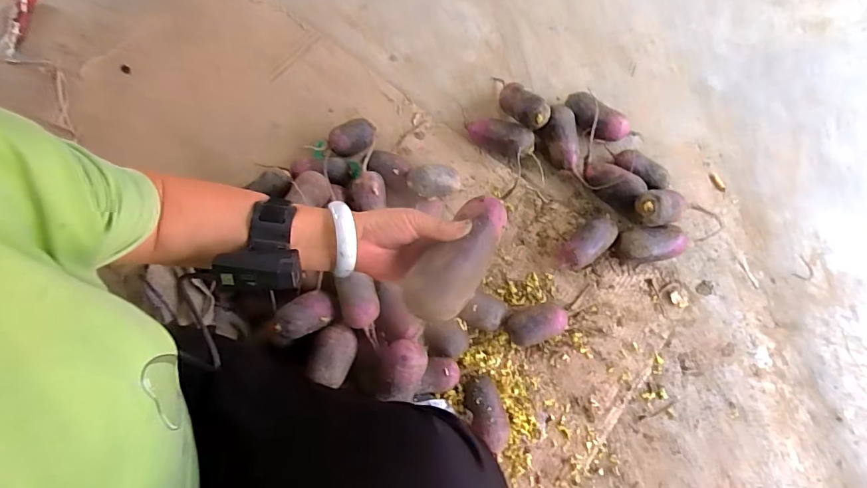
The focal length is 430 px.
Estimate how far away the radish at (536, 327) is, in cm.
72.0
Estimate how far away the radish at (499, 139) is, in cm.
84.0
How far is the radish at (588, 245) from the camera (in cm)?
76.3
